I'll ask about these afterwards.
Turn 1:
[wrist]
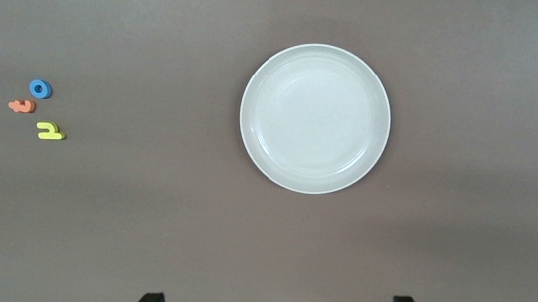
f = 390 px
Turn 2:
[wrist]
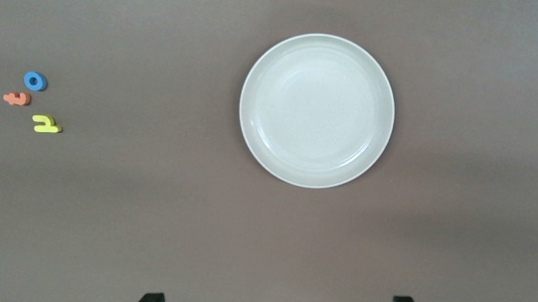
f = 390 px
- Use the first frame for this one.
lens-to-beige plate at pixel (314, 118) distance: 0.527 m
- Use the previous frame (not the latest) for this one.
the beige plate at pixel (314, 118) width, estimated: 0.200 m
